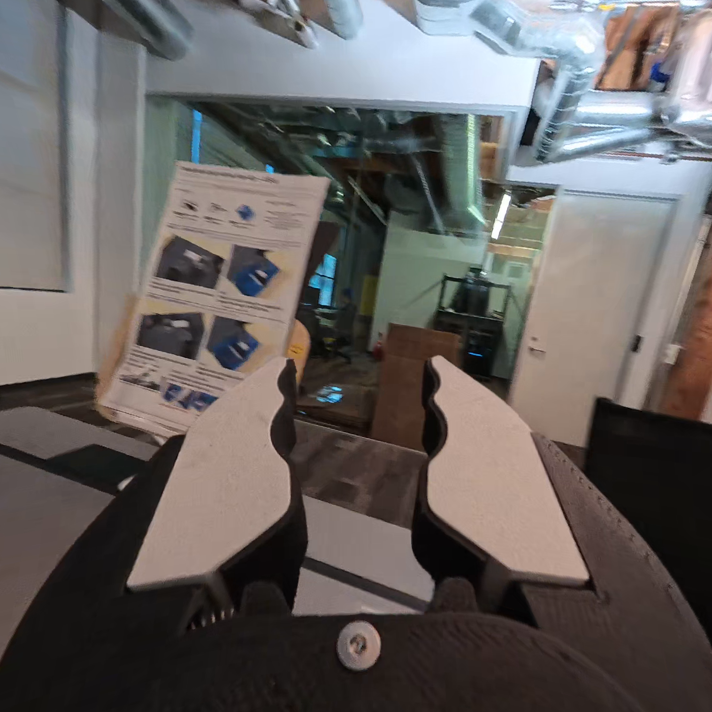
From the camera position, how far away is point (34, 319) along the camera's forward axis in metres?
2.978

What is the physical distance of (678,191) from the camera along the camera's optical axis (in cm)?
331.8

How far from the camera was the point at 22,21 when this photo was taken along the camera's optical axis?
2751 mm

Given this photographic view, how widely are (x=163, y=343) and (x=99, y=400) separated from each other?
0.468 feet

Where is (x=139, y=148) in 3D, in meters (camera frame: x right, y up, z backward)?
(-1.709, 1.619, -3.160)

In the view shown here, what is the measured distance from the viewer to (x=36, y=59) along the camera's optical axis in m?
2.848

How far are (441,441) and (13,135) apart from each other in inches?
153.15

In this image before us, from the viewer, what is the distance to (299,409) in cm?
335.7

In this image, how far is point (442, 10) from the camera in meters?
2.351

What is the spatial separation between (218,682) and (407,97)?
10.336 feet

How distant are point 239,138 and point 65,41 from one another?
7.046 ft

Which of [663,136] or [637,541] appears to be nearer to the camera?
[637,541]

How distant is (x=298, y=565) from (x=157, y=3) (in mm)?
3851

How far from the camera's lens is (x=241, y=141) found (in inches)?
198.69

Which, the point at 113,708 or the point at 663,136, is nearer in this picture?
the point at 113,708

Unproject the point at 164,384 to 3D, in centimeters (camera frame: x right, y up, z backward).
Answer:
(-30.5, -5.0, -61.0)

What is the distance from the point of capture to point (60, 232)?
3.130 meters

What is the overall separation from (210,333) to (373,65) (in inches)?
111.57

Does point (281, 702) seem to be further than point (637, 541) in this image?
No

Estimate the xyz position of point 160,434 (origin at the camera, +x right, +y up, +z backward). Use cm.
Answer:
(-29.6, -12.3, -57.3)

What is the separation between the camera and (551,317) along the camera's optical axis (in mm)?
3753

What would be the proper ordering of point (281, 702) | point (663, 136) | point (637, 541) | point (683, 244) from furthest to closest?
point (683, 244), point (663, 136), point (637, 541), point (281, 702)

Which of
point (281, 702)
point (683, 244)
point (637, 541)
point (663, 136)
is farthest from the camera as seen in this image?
point (683, 244)
